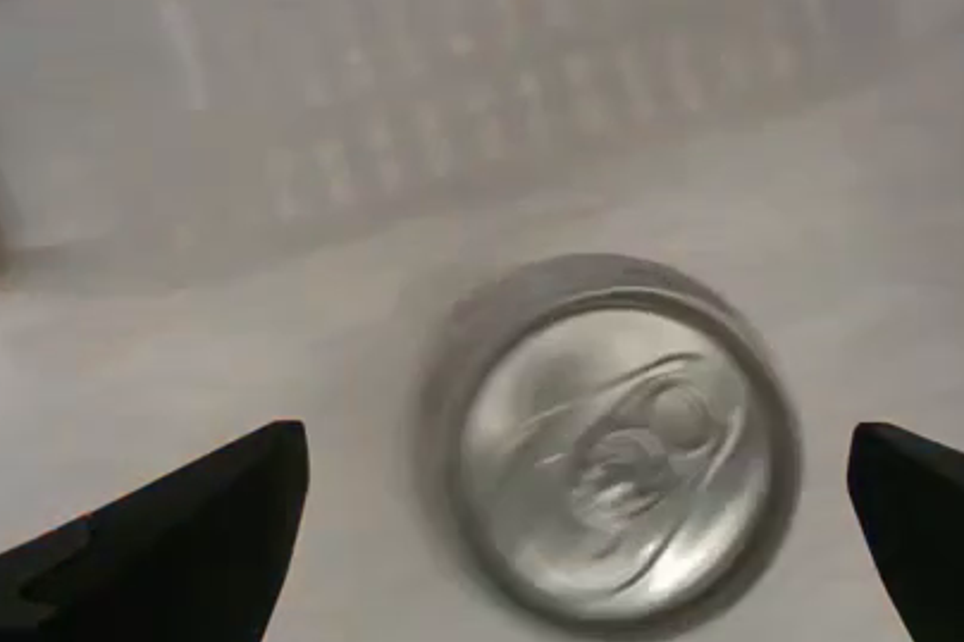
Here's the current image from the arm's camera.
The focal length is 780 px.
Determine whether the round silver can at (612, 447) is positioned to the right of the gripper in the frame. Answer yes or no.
Yes.
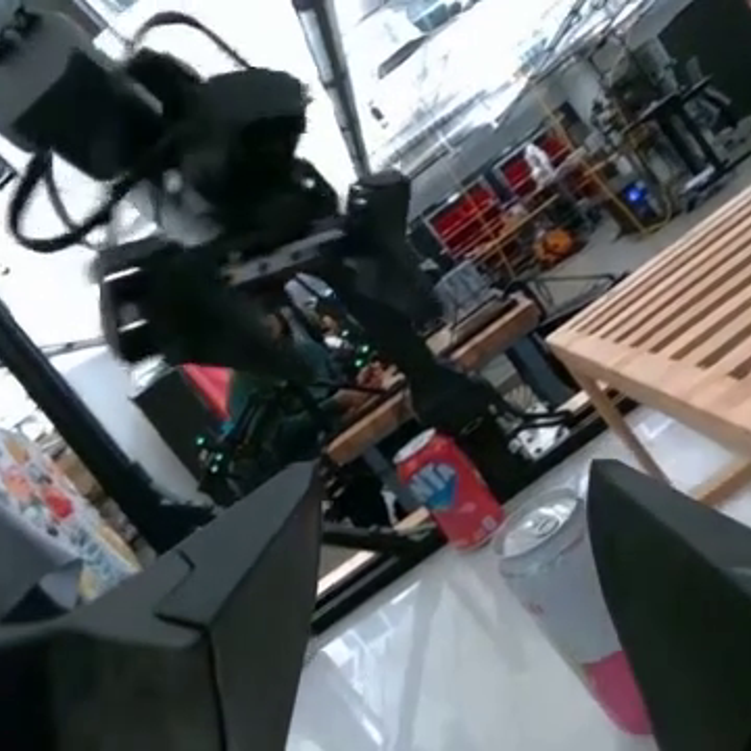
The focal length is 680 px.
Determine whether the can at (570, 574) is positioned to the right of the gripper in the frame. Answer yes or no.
Yes.
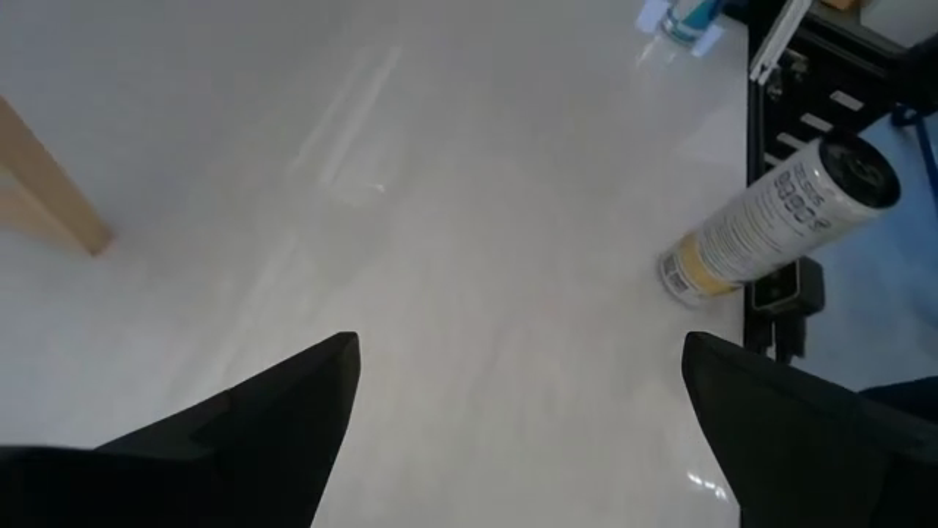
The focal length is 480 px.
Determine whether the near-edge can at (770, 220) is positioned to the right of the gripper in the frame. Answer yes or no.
Yes.
